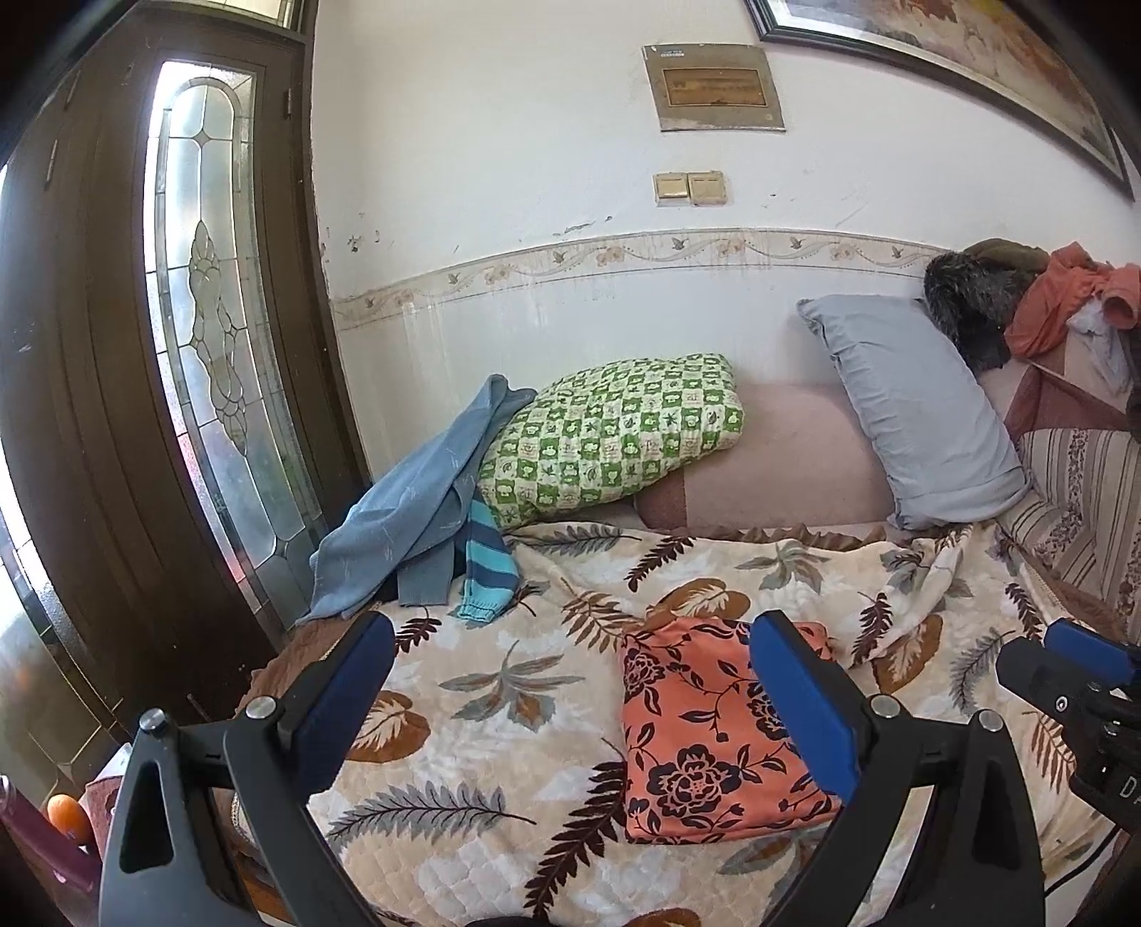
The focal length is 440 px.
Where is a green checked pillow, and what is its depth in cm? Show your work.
Location: (614, 443)
Edges: (480, 469), (738, 396)
Size in the image = sqrt((738 - 480)**2 + (469 - 396)**2) = 268 px
Actual size ~ 49.6 cm
Distance = focal length * actual size / size in the image = 440 * 49.6 / 268 = 81.4 cm
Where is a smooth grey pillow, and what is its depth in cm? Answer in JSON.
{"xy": [919, 428], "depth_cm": 62.2}
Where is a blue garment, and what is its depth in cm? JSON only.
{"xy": [421, 513], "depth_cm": 69.2}
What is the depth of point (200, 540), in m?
0.692
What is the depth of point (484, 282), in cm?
105.5
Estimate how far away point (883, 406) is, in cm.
67.0
